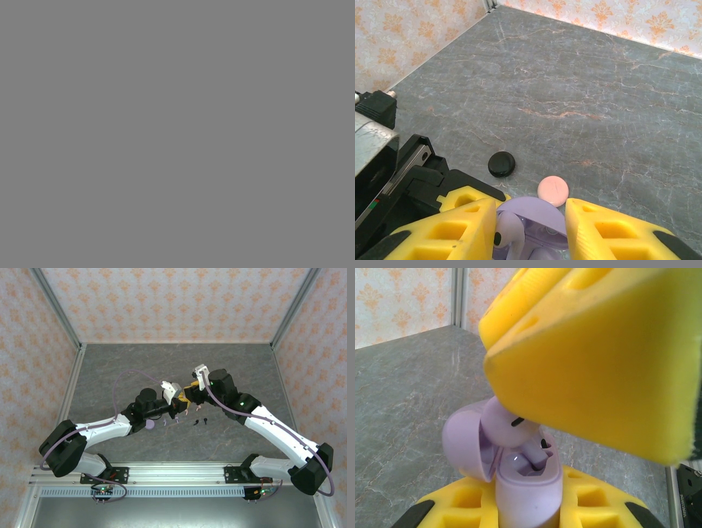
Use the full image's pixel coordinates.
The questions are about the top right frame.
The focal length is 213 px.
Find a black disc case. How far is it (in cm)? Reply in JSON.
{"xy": [501, 163], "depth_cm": 37.2}
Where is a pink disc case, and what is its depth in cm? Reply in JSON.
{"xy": [553, 190], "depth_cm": 33.0}
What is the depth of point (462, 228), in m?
0.07
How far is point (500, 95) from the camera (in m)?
0.49
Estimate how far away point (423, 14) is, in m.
0.64
